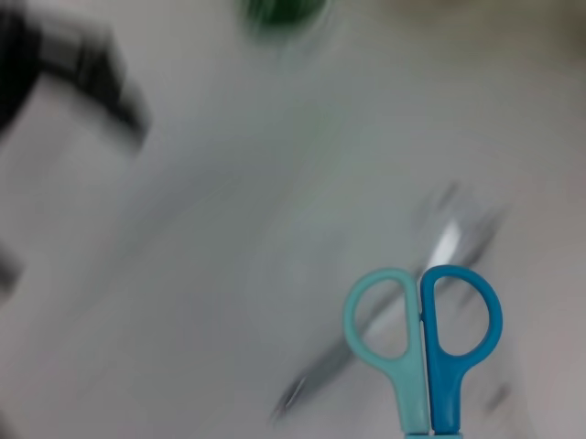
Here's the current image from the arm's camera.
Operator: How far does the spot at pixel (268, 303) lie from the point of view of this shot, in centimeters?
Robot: approx. 31.5 centimeters
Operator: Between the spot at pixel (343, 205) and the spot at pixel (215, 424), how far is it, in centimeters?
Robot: approx. 14.1 centimeters
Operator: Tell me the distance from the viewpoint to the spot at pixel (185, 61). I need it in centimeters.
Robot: approx. 39.0 centimeters
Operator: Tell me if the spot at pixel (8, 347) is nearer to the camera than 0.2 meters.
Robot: nope
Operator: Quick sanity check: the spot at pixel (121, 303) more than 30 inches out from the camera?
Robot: nope
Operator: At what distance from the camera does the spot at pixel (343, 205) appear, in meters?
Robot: approx. 0.330 meters
